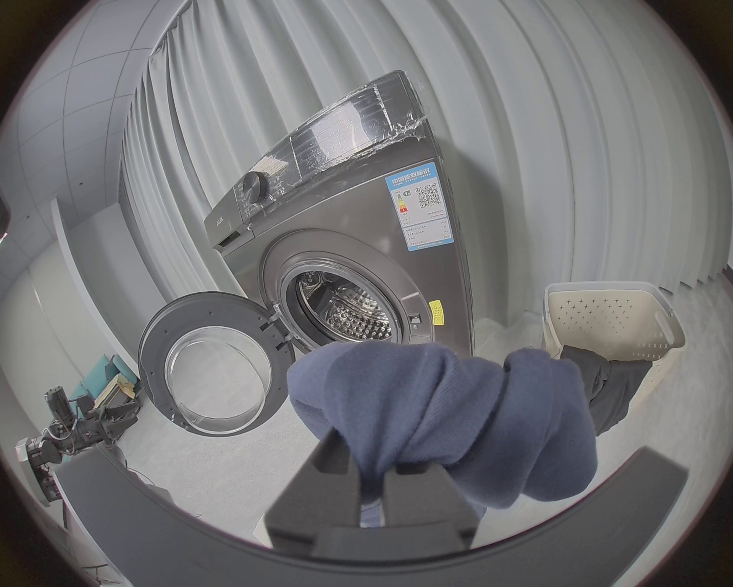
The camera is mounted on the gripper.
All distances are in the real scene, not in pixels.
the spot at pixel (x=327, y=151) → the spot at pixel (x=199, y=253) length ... 53.8 in
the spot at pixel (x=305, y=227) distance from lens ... 13.0 in
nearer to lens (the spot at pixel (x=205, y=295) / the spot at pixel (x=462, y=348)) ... The spot at pixel (x=462, y=348)
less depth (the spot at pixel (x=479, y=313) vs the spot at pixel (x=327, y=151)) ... The spot at pixel (x=327, y=151)
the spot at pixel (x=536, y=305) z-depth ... 28.5 in
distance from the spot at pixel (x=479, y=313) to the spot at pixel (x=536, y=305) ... 10.7 in
